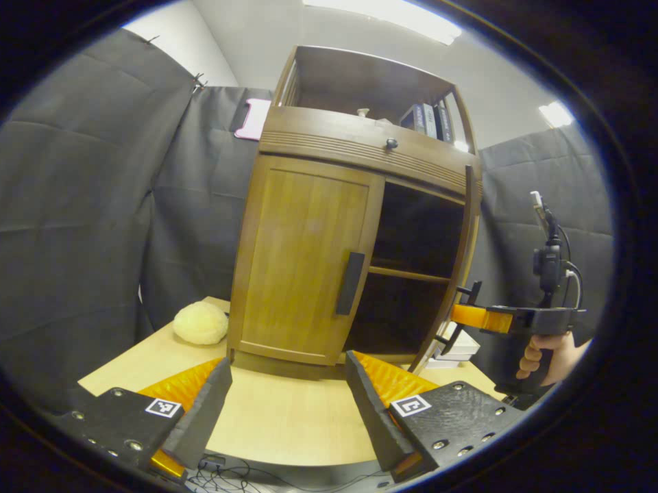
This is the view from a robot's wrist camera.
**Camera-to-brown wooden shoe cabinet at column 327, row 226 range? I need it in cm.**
About 42 centimetres.

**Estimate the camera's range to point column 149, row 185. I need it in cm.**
About 62 centimetres.

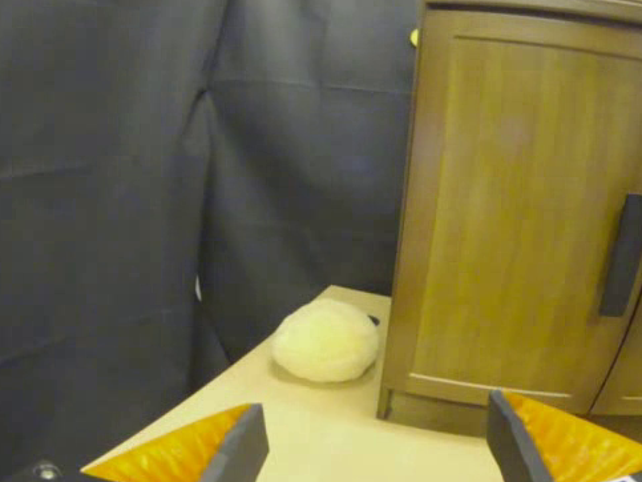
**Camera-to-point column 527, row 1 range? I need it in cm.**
About 28 centimetres.

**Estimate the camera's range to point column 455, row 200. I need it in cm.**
About 37 centimetres.

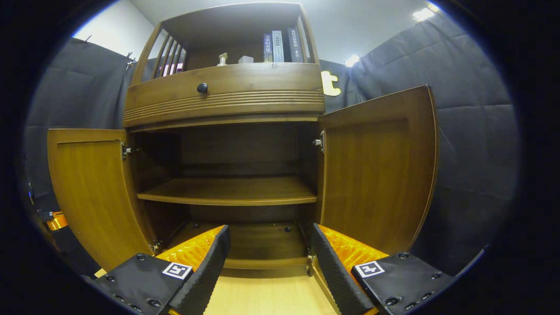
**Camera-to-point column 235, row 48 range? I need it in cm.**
About 60 centimetres.

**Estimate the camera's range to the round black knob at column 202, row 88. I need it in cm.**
About 32 centimetres.

